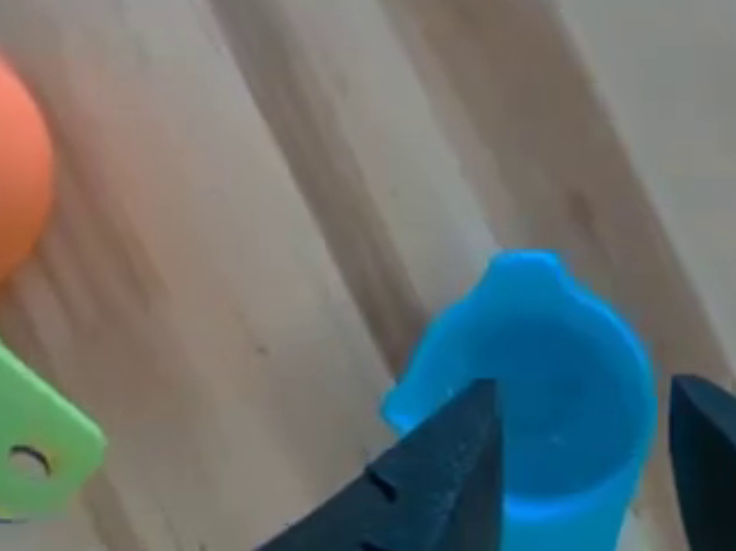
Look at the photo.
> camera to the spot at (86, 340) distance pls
237mm
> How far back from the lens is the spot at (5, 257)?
219mm
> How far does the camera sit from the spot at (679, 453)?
93mm
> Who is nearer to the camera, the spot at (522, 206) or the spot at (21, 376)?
the spot at (21, 376)
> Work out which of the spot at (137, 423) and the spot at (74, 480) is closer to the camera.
the spot at (74, 480)
